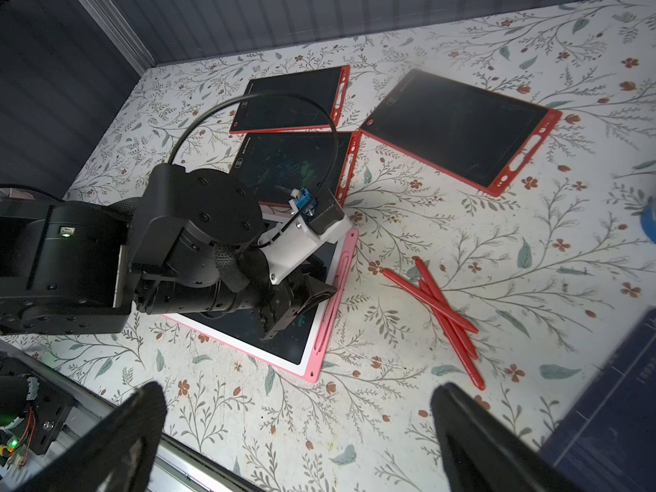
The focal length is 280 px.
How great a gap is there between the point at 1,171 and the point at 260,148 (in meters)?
0.563

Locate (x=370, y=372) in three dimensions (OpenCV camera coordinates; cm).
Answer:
(4.4, 12.9, 30.9)

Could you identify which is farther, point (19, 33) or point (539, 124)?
point (19, 33)

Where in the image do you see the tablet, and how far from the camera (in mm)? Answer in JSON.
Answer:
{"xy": [315, 361], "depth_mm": 323}

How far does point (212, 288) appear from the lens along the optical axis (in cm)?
22.4

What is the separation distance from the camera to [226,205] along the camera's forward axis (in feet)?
0.579

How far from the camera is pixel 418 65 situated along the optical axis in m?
0.480

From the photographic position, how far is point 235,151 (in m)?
0.504

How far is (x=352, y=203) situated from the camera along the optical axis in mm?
400

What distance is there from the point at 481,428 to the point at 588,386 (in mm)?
279

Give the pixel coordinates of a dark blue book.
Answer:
(637, 405)

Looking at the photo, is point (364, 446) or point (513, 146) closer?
point (364, 446)

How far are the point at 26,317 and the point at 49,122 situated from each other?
70.8cm

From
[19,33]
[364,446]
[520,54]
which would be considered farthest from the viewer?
[19,33]

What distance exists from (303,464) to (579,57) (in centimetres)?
60.0

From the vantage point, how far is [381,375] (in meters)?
0.305

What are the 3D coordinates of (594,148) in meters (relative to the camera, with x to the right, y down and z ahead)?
(0.313, -0.108, 0.355)

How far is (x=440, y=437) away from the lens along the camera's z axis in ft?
0.319

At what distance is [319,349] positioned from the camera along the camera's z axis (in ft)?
1.074
